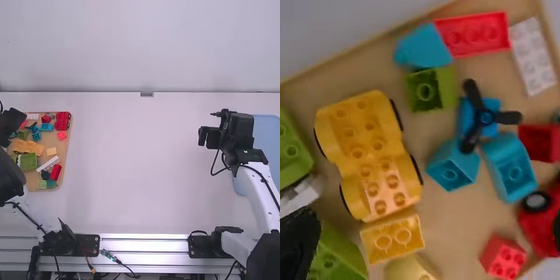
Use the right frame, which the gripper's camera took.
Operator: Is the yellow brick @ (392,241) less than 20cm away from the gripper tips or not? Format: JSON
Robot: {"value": true}
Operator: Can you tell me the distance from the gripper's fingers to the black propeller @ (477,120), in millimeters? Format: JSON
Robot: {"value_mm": 121}
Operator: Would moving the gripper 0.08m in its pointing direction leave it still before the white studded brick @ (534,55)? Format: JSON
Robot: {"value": true}
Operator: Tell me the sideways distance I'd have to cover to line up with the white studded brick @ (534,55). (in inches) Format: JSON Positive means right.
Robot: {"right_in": 3.6}
